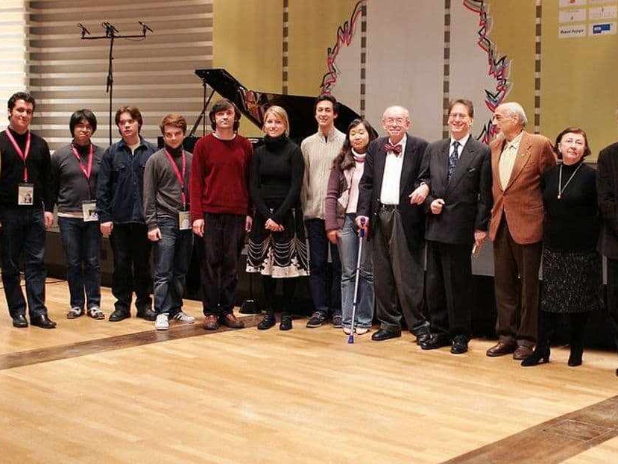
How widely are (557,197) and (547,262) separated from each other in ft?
1.24

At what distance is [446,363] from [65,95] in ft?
25.7

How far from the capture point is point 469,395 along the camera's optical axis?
4597mm

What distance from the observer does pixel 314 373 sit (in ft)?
16.8

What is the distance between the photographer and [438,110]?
30.2ft

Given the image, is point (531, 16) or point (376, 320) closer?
point (376, 320)

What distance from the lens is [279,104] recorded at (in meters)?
7.80

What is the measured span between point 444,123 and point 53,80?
5.31 m

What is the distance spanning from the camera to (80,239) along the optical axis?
6850 millimetres

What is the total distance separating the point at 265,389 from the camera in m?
4.79

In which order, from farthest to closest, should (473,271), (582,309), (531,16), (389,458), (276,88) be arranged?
(276,88) → (531,16) → (473,271) → (582,309) → (389,458)

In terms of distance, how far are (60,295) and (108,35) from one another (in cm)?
423

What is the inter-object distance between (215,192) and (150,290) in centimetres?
131

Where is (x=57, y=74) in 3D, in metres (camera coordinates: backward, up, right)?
(-11.70, 1.98, -3.15)

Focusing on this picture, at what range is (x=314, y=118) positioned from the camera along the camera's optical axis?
7980mm

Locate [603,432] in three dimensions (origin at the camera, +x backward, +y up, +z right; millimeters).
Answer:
(-3933, -872, 1281)

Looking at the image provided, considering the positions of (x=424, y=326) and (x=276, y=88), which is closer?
(x=424, y=326)

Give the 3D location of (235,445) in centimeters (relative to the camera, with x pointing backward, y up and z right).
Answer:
(-384, -88, -30)

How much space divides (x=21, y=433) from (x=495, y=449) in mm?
2026

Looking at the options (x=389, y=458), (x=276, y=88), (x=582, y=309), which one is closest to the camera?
(x=389, y=458)

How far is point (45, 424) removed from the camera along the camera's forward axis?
13.8 ft

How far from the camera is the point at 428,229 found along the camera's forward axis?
18.5 ft

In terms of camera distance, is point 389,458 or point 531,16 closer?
point 389,458
